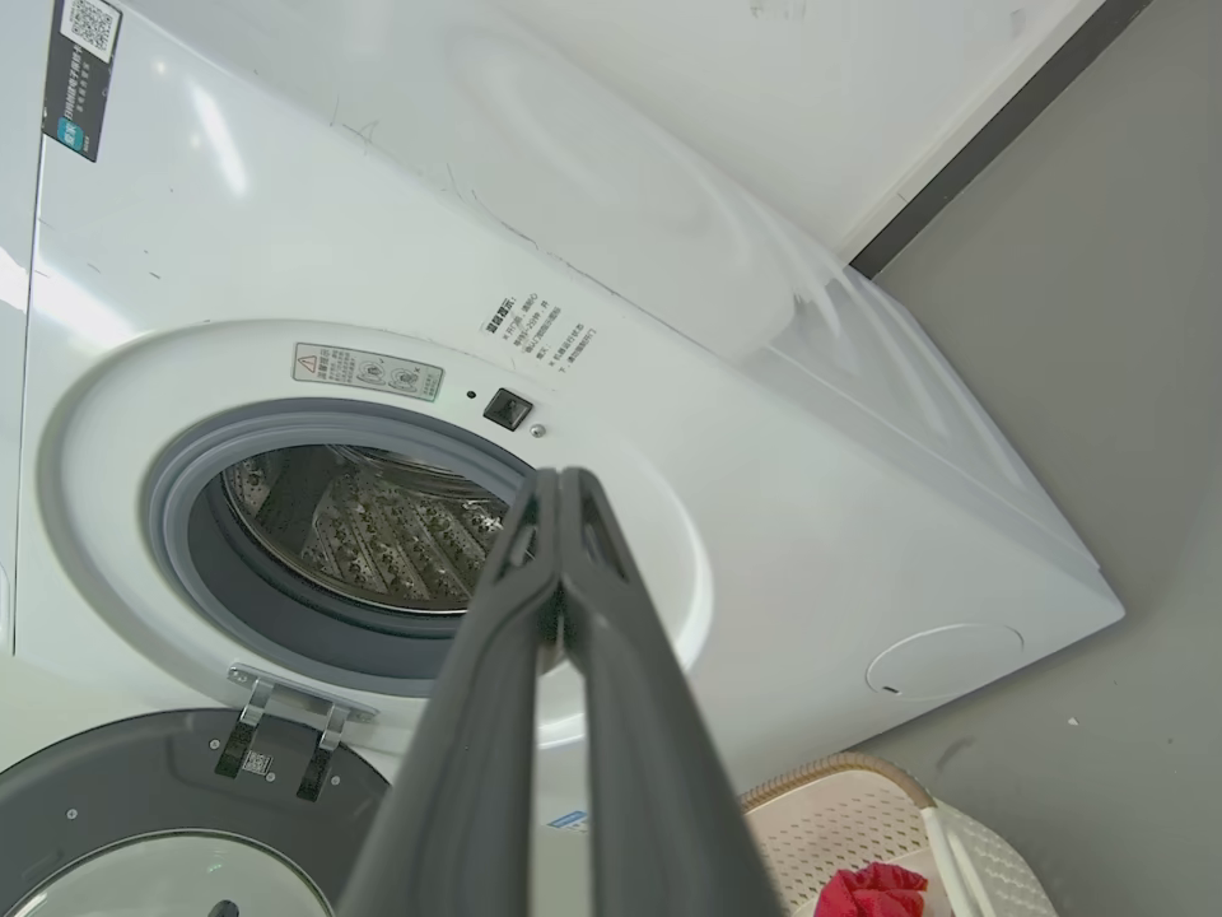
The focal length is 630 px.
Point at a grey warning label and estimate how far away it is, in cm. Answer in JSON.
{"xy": [327, 364], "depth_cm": 34.5}
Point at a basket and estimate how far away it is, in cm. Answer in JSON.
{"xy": [842, 813], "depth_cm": 47.7}
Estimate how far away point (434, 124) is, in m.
0.31
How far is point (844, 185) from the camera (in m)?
0.82
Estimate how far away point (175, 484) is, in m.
0.41
